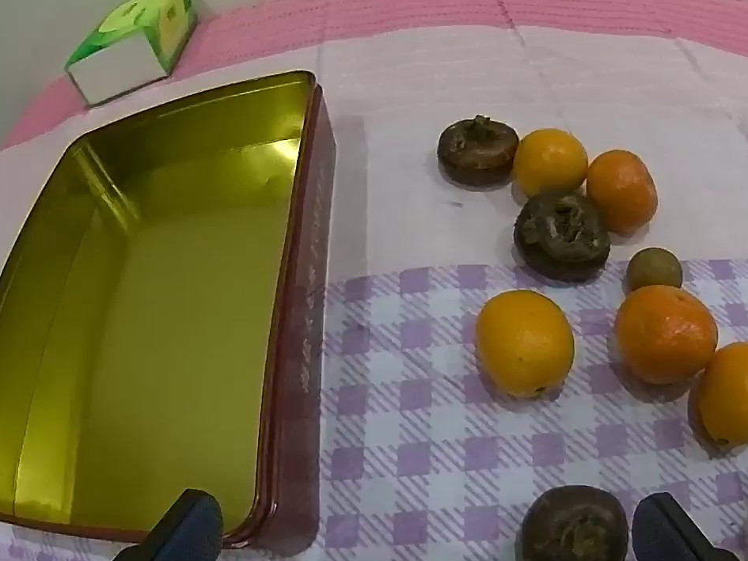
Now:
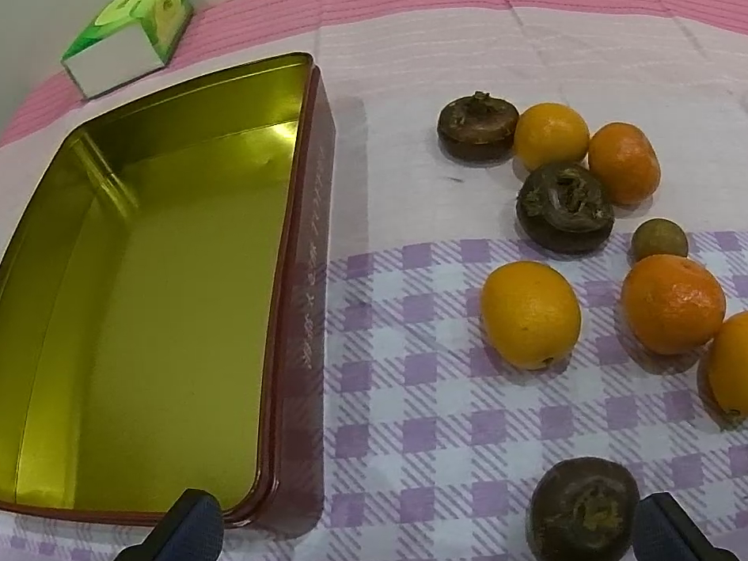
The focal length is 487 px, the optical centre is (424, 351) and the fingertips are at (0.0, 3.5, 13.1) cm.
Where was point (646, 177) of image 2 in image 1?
[643, 205]
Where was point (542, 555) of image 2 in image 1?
out of view
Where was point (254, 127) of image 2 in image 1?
[256, 144]
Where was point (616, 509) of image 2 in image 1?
[603, 537]
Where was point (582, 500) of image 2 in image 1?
[571, 527]
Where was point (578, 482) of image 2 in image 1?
[567, 510]
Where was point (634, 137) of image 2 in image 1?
[632, 165]
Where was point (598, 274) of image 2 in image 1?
[592, 303]
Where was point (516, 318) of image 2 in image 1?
[511, 348]
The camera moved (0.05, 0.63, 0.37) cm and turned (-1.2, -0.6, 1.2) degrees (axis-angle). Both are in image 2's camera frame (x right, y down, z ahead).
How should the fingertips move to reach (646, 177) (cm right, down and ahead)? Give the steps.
Same point in image 1: (643, 205)
Lens distortion: too large to triangulate
Estimated depth ≈ 20.6 cm
Right of the camera ≈ 10.7 cm
Down from the camera ≈ -8.4 cm
From the fingertips = (right, down, depth) - fingertips = (10.7, -8.4, 20.6) - (0.0, 3.5, 13.1) = (10.7, -11.9, 7.5) cm
Between the fingers? no
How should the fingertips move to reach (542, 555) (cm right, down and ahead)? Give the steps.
Same point in image 1: out of view, so can't triangulate
Estimated depth ≈ 15.3 cm
Right of the camera ≈ 4.0 cm
Down from the camera ≈ 7.0 cm
From the fingertips = (right, down, depth) - fingertips = (4.0, 7.0, 15.3) - (0.0, 3.5, 13.1) = (4.0, 3.5, 2.2) cm
Between the fingers? no
